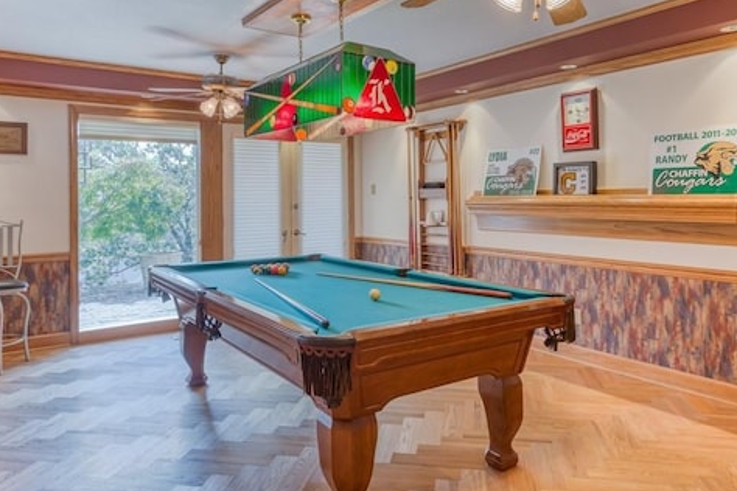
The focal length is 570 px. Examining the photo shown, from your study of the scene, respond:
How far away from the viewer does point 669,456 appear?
9.20 ft

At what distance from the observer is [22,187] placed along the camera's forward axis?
510 cm

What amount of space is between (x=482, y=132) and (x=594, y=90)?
48.3 inches

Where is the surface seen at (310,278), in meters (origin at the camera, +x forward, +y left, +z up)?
(3.63, 0.37, -0.22)

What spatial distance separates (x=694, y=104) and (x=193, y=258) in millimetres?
4693

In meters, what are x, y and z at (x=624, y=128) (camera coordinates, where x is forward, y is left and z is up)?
(4.11, -1.86, 0.85)

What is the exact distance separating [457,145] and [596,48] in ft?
6.12

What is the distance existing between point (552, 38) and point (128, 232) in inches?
167

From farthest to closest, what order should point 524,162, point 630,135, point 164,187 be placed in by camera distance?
point 164,187, point 524,162, point 630,135

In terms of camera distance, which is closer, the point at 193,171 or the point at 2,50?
the point at 2,50

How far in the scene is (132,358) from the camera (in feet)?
15.8

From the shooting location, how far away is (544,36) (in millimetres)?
4141

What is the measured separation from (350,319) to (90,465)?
1.57 metres

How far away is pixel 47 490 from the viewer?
2.59 meters

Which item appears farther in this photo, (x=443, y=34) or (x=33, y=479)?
(x=443, y=34)

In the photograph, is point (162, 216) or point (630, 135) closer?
point (630, 135)

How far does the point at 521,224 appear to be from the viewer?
4.90 meters

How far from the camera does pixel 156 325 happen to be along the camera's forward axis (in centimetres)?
576

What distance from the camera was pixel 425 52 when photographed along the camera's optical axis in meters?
4.66

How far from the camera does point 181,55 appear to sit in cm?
471

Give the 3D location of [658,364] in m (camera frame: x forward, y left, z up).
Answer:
(3.94, -2.06, -0.85)

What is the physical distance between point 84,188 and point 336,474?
4351 mm

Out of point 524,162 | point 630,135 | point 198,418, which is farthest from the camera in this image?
point 524,162
